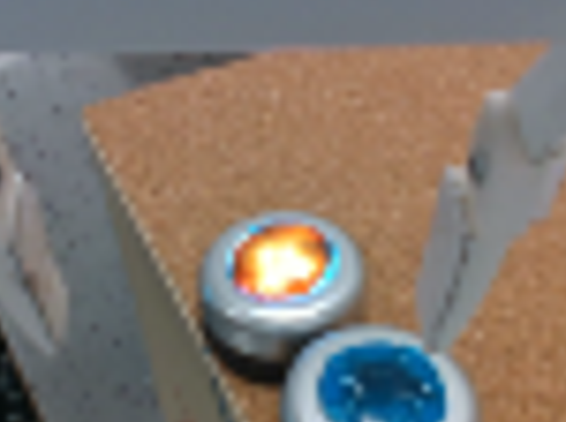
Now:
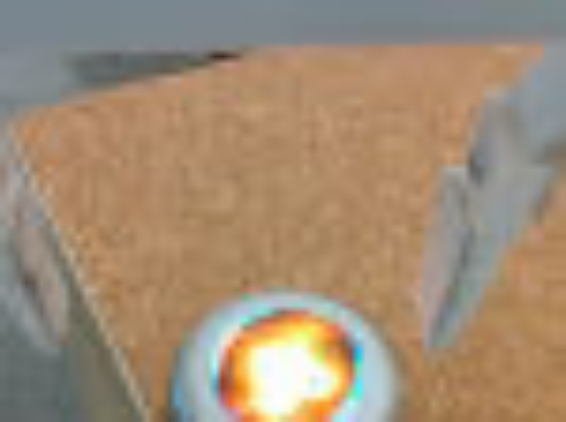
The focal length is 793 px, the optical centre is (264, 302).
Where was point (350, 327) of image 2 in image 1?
[329, 233]
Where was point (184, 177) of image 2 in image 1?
[216, 144]
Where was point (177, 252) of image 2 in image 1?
[208, 196]
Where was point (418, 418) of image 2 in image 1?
[387, 307]
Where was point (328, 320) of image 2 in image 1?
[313, 228]
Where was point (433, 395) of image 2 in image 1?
[400, 292]
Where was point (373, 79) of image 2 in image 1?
[370, 64]
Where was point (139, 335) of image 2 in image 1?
[180, 258]
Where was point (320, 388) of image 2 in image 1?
[302, 271]
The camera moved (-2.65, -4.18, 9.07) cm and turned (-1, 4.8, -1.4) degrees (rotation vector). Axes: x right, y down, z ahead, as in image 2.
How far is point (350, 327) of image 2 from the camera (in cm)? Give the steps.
In image 1: (329, 233)
Lens distortion: small
Corrected for the turn = (329, 233) rotated by (1, -4.8, 1.4) degrees = (264, 220)
Disparity in y = 220 - 327 = -107 px
Pixels from centre = 220 - 302 = -82 px
Depth = (focal length · move down - pixels from centre · move ahead) / disparity = (793 · (-4.18) - (-82) · 9.07) / (-107) = (-3314.74 - (-743.74)) / (-107) = -2571 / (-107) = 24.0 cm
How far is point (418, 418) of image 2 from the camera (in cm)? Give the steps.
In image 1: (387, 307)
Lens distortion: small
Corrected for the turn = (387, 307) rotated by (1, -4.8, 1.4) degrees = (320, 295)
Disparity in y = 295 - 418 = -123 px
Pixels from centre = 295 - 302 = -7 px
Depth = (focal length · move down - pixels from centre · move ahead) / disparity = (793 · (-4.18) - (-7) · 9.07) / (-123) = (-3314.74 - (-63.49)) / (-123) = -3251.25 / (-123) = 26.4 cm
